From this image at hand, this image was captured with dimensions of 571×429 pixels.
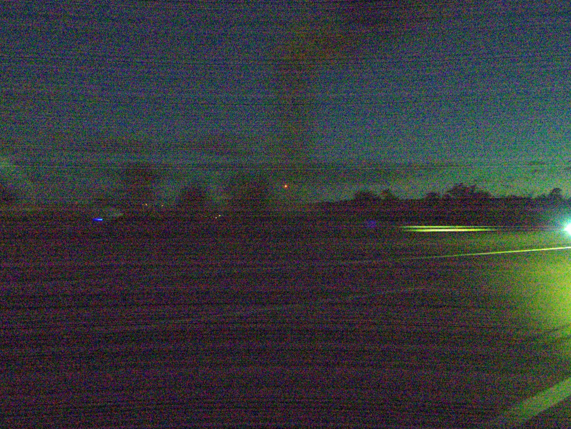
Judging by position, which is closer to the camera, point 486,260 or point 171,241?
point 171,241

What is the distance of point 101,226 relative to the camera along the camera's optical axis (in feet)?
29.4

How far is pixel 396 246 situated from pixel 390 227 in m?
0.77

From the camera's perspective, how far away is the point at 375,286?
783cm

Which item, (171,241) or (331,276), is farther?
(171,241)

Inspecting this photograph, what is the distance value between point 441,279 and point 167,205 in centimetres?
2785

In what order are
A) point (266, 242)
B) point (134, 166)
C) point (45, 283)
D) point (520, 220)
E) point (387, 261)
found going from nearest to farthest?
point (45, 283)
point (266, 242)
point (387, 261)
point (134, 166)
point (520, 220)

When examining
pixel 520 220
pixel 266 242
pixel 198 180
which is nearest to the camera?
pixel 266 242

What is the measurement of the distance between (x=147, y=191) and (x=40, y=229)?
26.1 meters

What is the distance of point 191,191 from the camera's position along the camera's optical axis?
1411 inches

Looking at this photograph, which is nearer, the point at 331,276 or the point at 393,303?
the point at 393,303

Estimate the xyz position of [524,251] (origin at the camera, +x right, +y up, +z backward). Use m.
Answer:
(11.53, -1.70, -17.62)

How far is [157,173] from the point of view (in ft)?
113

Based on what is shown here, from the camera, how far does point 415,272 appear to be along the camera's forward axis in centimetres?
983

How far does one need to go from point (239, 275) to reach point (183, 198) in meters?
28.1

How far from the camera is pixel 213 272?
349 inches

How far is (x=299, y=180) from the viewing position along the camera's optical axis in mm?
13205

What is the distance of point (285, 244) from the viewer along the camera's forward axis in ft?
38.3

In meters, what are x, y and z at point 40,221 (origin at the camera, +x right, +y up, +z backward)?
(-6.17, -0.17, -8.55)

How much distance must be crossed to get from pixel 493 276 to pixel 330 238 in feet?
16.7

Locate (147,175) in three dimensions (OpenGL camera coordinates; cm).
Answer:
(-1362, 371, -3414)

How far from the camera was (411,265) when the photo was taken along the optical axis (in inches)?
446

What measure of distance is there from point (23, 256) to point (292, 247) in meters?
7.47
